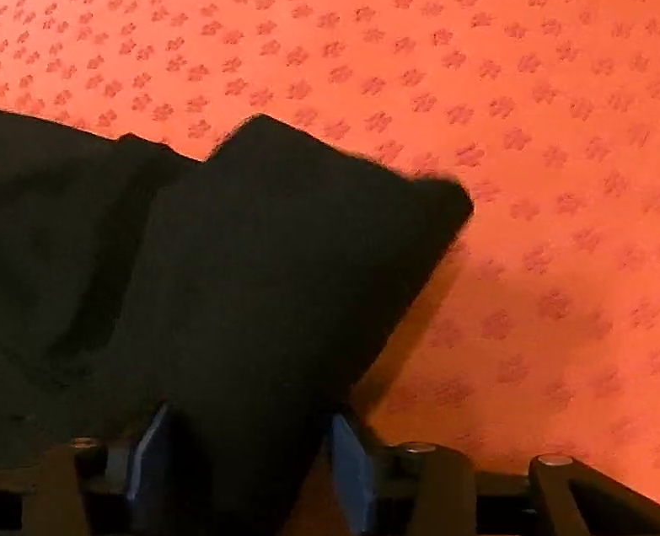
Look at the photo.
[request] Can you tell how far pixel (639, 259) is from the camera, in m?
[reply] 0.221 metres
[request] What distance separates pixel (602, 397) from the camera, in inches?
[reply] 8.0 inches
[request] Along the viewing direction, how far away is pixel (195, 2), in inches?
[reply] 13.8 inches
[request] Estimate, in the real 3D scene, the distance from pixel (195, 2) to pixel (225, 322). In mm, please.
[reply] 274 millimetres
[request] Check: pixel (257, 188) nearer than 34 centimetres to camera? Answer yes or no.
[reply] yes
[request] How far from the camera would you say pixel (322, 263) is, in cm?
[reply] 14.8 centimetres
